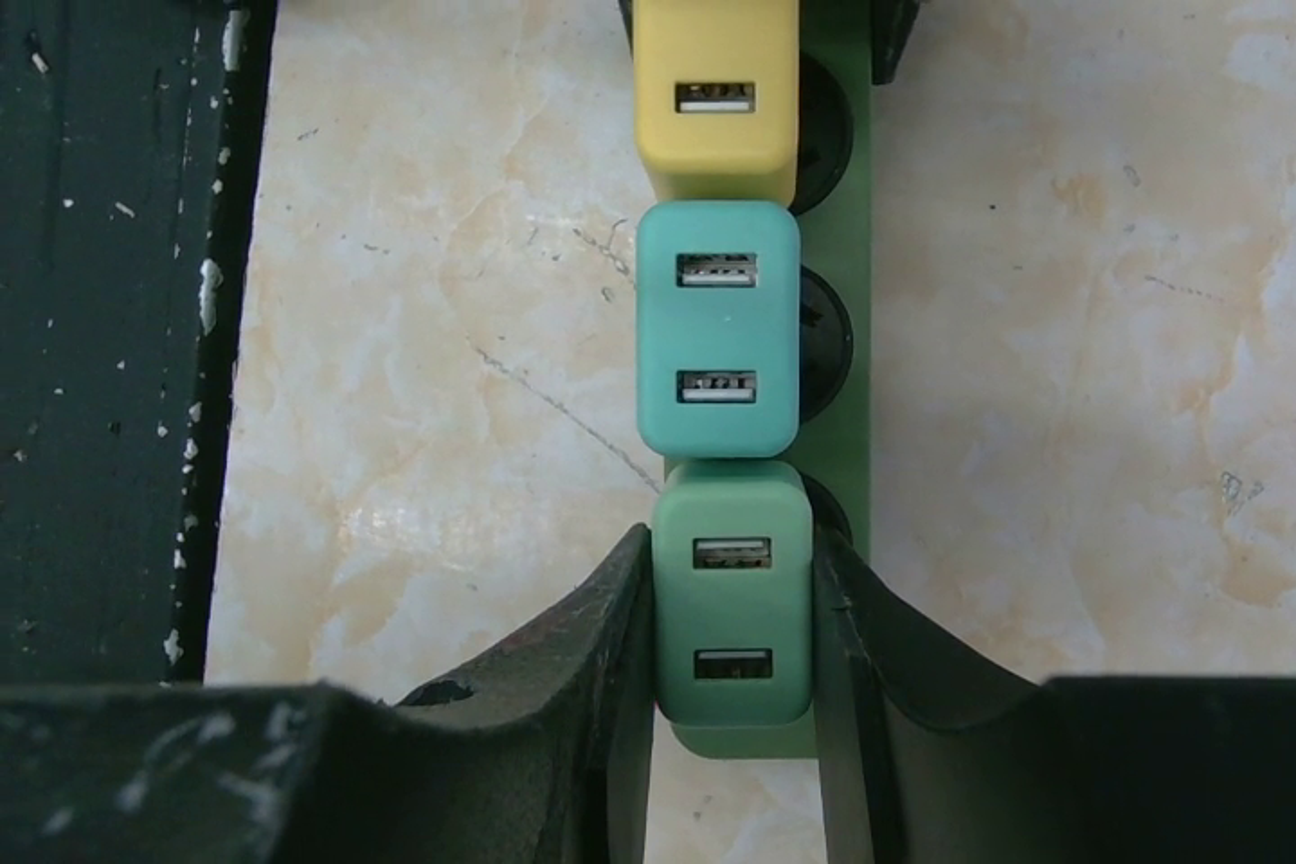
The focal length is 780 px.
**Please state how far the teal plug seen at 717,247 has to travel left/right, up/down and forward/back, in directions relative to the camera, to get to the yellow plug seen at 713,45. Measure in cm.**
left: 0.0 centimeters, then up: 3.0 centimeters, then back: 0.2 centimeters

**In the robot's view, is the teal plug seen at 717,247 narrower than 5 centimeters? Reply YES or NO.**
YES

